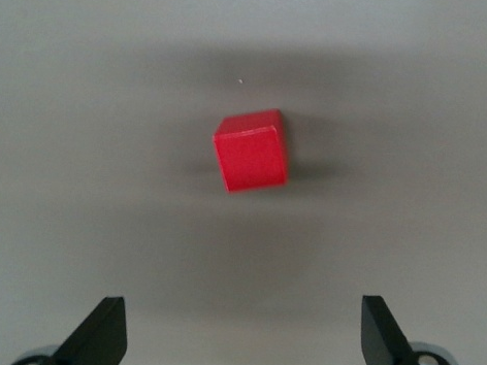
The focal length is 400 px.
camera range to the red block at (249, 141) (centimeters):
30
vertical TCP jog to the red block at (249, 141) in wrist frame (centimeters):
up 6
